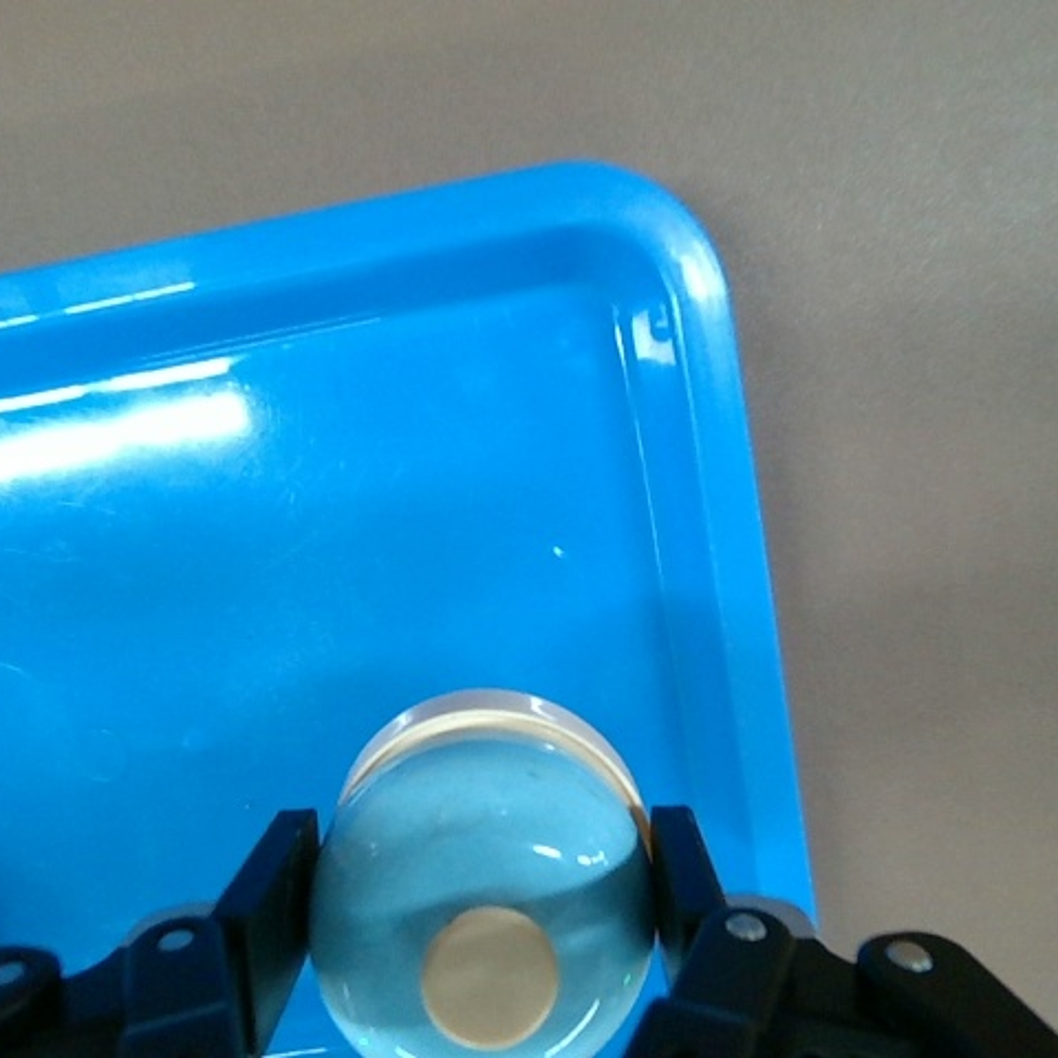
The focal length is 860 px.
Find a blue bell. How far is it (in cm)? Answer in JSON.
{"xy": [481, 904], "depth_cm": 12.4}
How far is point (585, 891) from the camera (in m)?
0.129
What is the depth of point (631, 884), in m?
0.134
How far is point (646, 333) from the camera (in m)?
0.217
